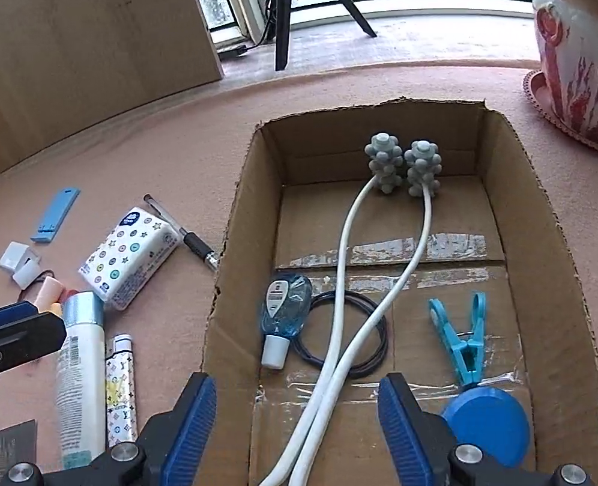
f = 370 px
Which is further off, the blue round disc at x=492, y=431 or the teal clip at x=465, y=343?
The teal clip.
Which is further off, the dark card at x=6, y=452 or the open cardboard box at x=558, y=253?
The dark card.
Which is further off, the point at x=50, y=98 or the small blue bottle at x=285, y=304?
The point at x=50, y=98.
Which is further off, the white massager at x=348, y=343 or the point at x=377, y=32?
The point at x=377, y=32.
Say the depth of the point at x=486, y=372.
176 mm.
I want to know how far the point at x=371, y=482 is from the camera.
155 mm.
